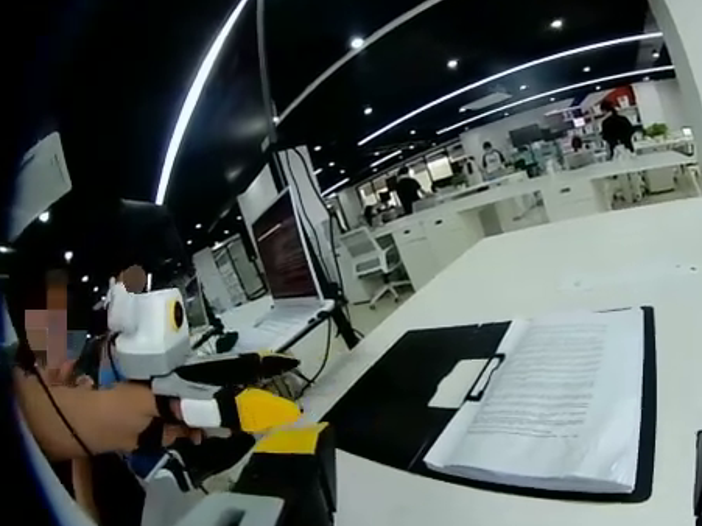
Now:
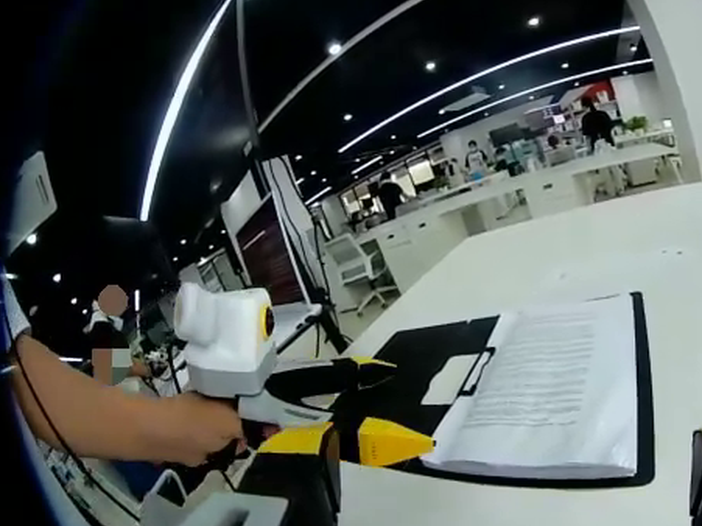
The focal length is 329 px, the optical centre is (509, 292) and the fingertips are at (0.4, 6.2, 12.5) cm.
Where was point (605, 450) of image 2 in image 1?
[605, 467]
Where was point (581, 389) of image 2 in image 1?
[586, 403]
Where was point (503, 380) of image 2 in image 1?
[510, 388]
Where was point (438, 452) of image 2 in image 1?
[442, 455]
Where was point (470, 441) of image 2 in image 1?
[475, 447]
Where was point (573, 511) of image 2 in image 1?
[574, 521]
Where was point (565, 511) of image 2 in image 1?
[566, 521]
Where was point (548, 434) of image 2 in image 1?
[551, 446]
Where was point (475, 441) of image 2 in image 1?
[480, 447]
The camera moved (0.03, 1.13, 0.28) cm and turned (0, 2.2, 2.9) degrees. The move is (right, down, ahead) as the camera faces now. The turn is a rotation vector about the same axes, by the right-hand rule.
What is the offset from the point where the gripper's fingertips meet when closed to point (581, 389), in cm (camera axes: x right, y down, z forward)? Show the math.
In image 1: (586, 403)
Lens distortion: small
Corrected for the turn = (586, 403) rotated by (0, -2.2, -2.9) degrees = (578, 398)
Shift in y = 398 - 389 = 9 px, too small to triangulate
Depth ≈ 32.6 cm
Right of the camera ≈ 7.5 cm
Down from the camera ≈ 10.2 cm
From the fingertips = (right, down, depth) - fingertips = (7.5, 10.2, 32.6) - (0.4, 6.2, 12.5) = (7.1, 4.0, 20.1) cm
Between the fingers? no
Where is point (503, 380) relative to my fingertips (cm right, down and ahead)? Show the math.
In image 1: (510, 388)
Lens distortion: small
Corrected for the turn = (510, 388) rotated by (0, -2.2, -2.9) degrees = (502, 388)
Shift in y = 388 - 380 = 8 px, too small to triangulate
Depth ≈ 38.9 cm
Right of the camera ≈ -0.7 cm
Down from the camera ≈ 10.7 cm
From the fingertips = (right, down, depth) - fingertips = (-0.7, 10.7, 38.9) - (0.4, 6.2, 12.5) = (-1.1, 4.5, 26.4) cm
Between the fingers? no
